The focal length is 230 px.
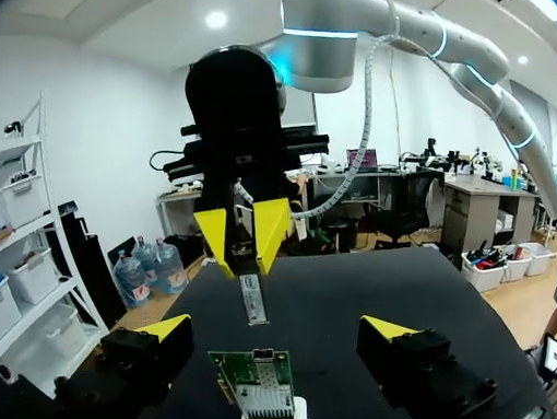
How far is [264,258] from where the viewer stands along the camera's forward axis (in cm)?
11.9

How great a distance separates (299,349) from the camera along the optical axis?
310 mm

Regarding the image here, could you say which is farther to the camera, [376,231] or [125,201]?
[376,231]

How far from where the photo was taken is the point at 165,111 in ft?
8.767

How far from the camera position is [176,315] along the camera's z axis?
407mm

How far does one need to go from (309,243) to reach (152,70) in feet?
9.665

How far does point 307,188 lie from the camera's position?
228.6cm

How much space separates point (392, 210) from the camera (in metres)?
1.628

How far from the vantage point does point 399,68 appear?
7.597 ft

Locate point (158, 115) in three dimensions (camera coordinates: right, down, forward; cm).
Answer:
(-154.9, -128.0, 256.1)

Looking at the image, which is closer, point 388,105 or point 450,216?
point 450,216

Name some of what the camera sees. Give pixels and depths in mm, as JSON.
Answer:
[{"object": "slim silver optical module", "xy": [256, 299], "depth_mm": 132}, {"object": "green network-port board", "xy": [262, 383], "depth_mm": 156}]

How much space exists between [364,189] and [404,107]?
1268mm

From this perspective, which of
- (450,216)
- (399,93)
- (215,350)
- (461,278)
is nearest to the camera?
(215,350)

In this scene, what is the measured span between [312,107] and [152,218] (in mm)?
2380

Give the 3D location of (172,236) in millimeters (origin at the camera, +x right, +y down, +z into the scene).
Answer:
(-1289, 308, 2561)

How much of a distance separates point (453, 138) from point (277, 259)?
3.122 meters

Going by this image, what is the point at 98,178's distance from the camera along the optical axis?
168.6 cm
